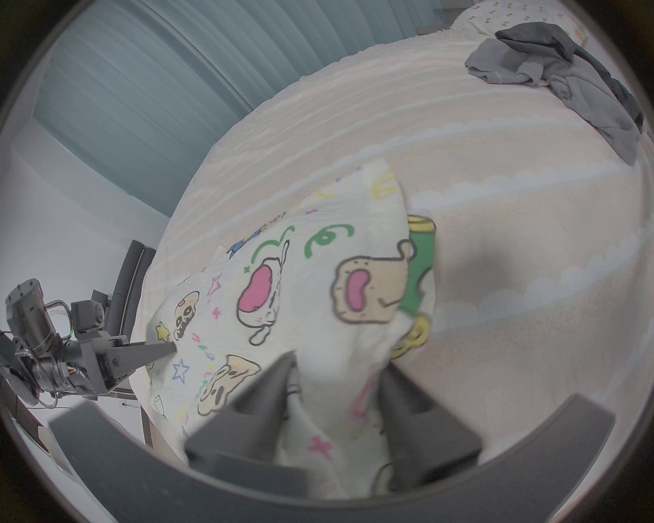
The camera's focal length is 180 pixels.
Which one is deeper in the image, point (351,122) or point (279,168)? Point (279,168).
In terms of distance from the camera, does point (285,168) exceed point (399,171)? Yes.
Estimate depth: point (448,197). Around 0.103 meters.
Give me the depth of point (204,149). Around 1.157 meters.
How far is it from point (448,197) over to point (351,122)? Around 0.180 meters.
